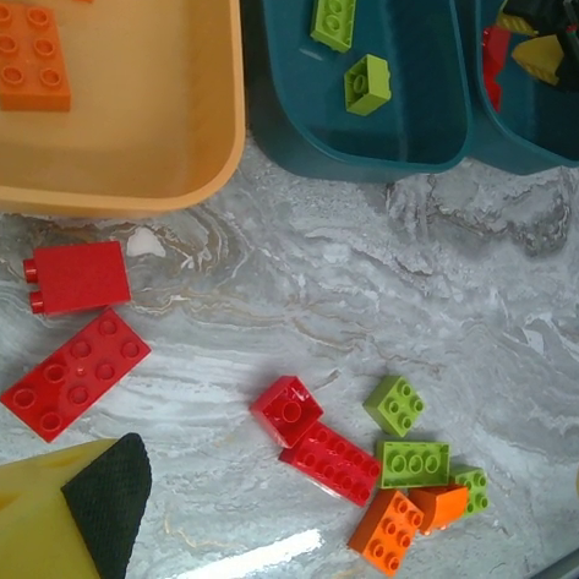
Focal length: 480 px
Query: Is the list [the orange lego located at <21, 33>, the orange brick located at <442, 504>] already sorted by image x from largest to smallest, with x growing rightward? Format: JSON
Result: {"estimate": "no"}
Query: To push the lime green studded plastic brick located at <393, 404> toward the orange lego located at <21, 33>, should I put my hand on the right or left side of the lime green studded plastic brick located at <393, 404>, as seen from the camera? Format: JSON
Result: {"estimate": "right"}
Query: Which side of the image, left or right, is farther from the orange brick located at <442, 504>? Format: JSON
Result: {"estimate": "left"}
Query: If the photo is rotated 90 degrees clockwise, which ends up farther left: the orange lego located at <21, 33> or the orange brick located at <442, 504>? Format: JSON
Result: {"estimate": "the orange brick"}
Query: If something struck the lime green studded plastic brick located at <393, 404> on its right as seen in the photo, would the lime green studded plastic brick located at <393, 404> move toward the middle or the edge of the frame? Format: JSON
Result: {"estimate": "the middle"}
